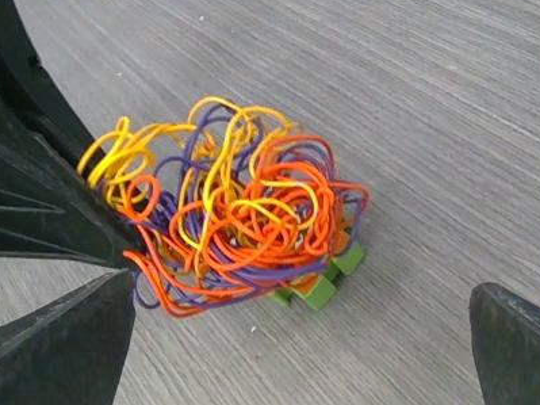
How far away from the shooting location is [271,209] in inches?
7.93

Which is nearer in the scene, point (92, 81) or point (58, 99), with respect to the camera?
point (58, 99)

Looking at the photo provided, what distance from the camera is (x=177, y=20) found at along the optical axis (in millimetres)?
440

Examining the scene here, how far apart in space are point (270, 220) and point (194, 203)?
2.9 centimetres

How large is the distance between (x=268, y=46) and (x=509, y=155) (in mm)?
177

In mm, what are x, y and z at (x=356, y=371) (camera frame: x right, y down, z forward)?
(39, 75, 256)

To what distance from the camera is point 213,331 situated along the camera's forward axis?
300 millimetres

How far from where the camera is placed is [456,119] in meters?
0.293

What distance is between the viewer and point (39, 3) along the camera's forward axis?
0.544 meters

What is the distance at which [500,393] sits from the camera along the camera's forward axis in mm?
121

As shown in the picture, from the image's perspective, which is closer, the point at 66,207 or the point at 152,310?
the point at 66,207

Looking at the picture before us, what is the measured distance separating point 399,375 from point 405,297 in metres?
0.036

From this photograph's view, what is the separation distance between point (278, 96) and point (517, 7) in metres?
0.143

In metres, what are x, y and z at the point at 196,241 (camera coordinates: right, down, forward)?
(-0.025, 0.014, 0.205)

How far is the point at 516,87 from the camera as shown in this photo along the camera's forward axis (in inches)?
11.27

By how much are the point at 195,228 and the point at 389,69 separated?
0.174 metres

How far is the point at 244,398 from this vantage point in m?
0.275

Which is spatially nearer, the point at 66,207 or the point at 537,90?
the point at 66,207

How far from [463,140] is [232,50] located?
6.98 inches

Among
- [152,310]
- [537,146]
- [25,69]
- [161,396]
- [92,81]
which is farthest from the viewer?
[92,81]

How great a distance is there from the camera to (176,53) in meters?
0.421

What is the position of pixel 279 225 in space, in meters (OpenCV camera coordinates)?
(0.003, 0.008, 0.197)

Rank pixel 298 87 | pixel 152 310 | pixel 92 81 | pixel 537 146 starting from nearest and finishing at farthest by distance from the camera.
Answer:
pixel 537 146
pixel 152 310
pixel 298 87
pixel 92 81
